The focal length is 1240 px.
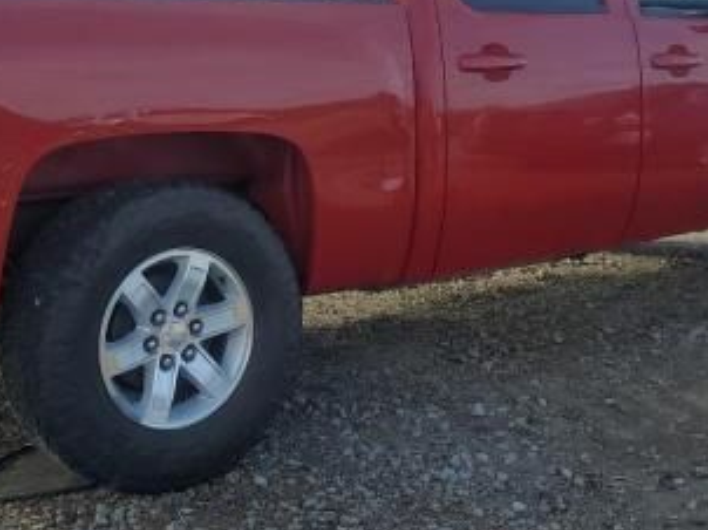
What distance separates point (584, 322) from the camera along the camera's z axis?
555 cm

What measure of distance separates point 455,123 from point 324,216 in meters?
0.58

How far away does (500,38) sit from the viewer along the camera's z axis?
4.18 m

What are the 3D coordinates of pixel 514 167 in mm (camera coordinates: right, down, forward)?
(552, -337, 4288)

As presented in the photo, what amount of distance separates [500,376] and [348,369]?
0.58m

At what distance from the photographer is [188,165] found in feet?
12.3

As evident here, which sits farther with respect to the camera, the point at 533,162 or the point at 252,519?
the point at 533,162

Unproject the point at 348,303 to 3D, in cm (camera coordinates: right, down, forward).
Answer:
(-3, 18, 569)

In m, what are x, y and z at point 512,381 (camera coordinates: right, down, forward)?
(0.59, 0.43, 4.70)

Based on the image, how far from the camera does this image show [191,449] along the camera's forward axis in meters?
3.53

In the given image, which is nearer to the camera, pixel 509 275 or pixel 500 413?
pixel 500 413

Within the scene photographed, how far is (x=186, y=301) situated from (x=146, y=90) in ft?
2.06

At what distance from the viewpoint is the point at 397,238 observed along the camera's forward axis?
4040 millimetres

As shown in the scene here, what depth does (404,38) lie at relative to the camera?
391cm

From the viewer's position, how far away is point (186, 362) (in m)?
3.60

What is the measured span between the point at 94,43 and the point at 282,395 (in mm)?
1220

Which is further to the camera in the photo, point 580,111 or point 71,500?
point 580,111

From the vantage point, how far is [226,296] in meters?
3.65

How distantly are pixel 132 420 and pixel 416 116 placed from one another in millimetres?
1327

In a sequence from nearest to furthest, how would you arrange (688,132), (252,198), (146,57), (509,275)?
(146,57), (252,198), (688,132), (509,275)

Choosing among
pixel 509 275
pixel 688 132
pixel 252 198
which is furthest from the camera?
pixel 509 275

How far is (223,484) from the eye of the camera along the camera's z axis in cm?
366

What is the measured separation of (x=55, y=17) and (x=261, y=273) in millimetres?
980
